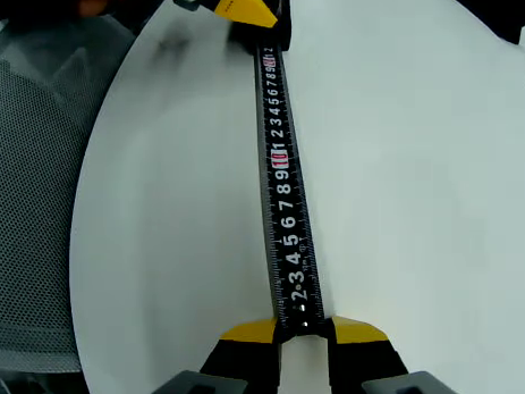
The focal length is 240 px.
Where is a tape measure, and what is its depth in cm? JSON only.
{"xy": [289, 241], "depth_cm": 12.5}
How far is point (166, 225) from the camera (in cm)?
14.7
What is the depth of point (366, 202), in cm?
14.5
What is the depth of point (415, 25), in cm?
21.4
